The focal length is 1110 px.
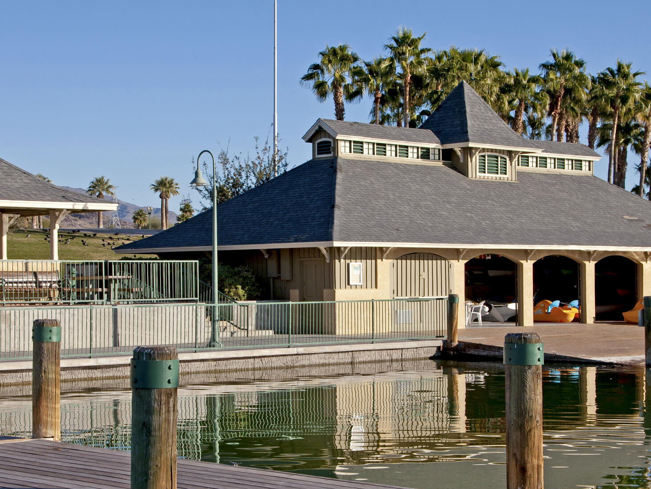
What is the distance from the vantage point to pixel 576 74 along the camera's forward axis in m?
65.9

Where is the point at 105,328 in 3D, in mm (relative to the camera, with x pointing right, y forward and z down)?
(-5673, 28405, 2158)

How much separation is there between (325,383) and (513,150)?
2181 cm

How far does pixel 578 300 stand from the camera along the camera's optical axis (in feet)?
141

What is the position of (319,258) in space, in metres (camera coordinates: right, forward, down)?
(-0.18, 36.26, 0.46)

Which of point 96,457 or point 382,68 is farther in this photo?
point 382,68

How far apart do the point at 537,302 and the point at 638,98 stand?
27.4 m

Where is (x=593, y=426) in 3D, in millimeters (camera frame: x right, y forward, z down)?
(4586, 18898, 3105)

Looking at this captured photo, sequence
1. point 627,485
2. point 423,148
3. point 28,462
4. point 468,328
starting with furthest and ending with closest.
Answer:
point 423,148 > point 468,328 > point 627,485 > point 28,462

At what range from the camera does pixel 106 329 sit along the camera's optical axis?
28.4 metres

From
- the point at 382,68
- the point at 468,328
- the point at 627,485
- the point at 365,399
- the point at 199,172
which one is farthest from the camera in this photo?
the point at 382,68

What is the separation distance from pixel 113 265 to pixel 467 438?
687 inches

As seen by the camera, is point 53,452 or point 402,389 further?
point 402,389

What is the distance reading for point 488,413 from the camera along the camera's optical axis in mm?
20695

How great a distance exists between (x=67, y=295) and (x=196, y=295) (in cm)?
363

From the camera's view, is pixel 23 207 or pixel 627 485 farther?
pixel 23 207

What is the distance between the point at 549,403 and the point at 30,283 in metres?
14.7

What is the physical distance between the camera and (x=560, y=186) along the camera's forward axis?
4690 centimetres

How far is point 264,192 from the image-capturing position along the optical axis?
42453 mm

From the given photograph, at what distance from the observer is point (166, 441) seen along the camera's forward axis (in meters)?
7.05

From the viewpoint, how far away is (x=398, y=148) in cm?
4375

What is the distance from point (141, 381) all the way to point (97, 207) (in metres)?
26.5

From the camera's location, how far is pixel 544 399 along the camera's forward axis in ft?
75.5
